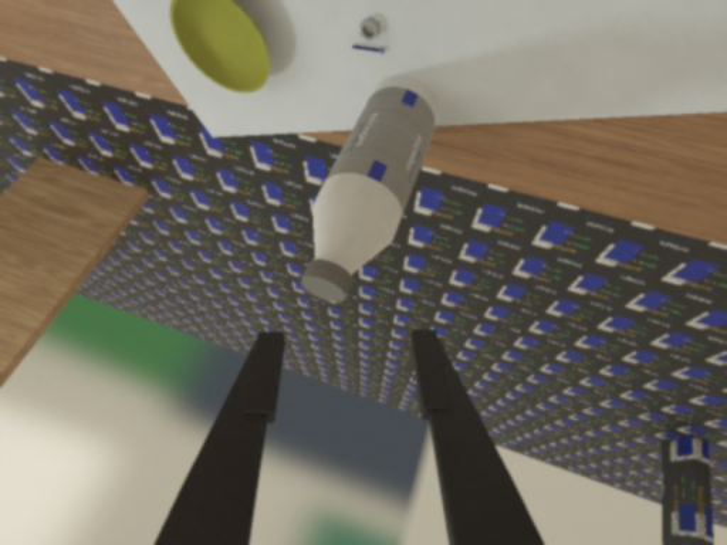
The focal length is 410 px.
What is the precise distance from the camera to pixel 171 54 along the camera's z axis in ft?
1.253

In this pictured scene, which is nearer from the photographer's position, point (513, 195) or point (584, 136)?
point (584, 136)

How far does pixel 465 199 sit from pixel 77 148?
6.179ft

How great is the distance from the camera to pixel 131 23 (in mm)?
367

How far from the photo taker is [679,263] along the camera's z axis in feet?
4.296

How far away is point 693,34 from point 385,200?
0.199 metres

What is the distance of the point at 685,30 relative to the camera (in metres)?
0.235

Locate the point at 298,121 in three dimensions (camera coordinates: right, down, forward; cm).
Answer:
(-6.3, -14.7, 39.8)

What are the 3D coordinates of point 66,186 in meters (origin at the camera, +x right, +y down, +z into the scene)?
(-1.545, -0.446, 2.132)

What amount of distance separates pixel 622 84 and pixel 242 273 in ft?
8.436

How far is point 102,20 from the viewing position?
376mm

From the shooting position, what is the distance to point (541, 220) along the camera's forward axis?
1.357m

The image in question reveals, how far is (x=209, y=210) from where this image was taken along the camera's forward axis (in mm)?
2088

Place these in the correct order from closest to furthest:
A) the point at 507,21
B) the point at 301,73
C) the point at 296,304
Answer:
the point at 507,21, the point at 301,73, the point at 296,304

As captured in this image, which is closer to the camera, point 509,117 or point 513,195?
point 509,117

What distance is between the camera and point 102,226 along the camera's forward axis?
2010 millimetres

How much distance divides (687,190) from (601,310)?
153.5 centimetres
